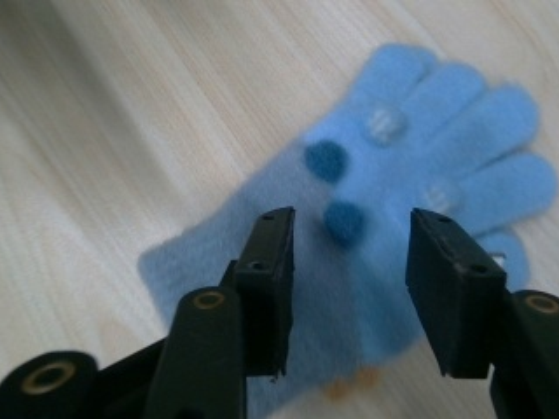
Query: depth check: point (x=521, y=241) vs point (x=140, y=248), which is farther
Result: point (x=140, y=248)
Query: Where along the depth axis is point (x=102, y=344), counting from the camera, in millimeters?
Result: 140 millimeters
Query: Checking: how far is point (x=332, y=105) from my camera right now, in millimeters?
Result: 141 millimeters
